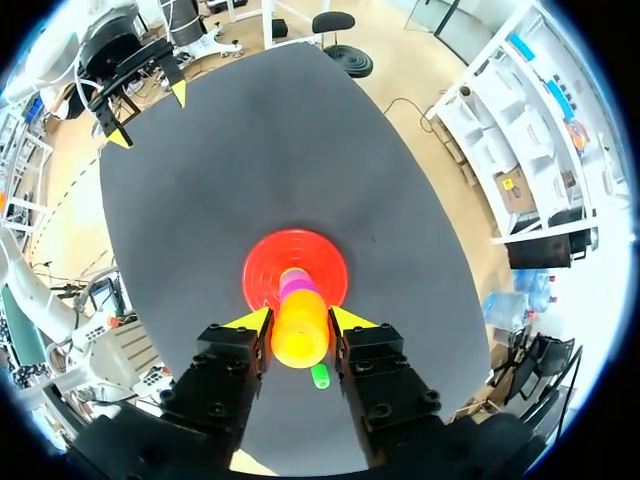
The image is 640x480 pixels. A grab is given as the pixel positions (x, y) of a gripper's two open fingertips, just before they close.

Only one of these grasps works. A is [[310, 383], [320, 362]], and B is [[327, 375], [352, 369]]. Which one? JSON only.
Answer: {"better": "A", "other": "finger_hits_object"}

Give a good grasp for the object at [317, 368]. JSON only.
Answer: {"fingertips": [[307, 377], [333, 371]]}

